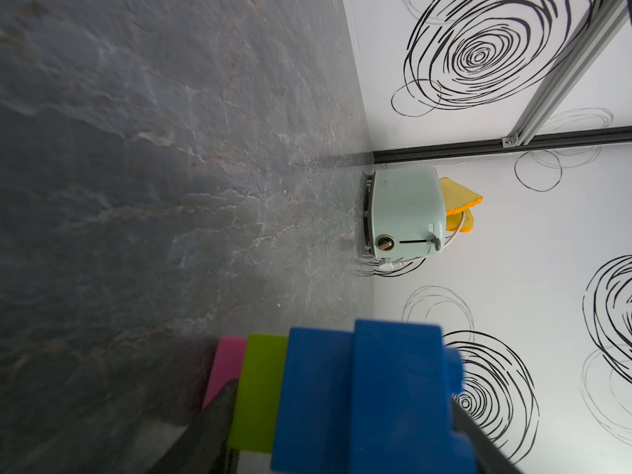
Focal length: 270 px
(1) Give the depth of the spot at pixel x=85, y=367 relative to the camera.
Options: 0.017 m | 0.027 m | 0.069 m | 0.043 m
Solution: 0.069 m
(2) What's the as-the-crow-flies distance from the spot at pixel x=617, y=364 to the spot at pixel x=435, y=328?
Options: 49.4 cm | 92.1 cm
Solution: 92.1 cm
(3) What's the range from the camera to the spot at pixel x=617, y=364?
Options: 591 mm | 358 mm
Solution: 591 mm
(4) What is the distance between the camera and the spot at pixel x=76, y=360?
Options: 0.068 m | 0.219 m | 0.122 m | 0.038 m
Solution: 0.068 m
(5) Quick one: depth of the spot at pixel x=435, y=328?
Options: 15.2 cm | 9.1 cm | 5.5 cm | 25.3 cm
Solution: 5.5 cm
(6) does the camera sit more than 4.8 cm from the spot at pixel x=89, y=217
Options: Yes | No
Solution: Yes
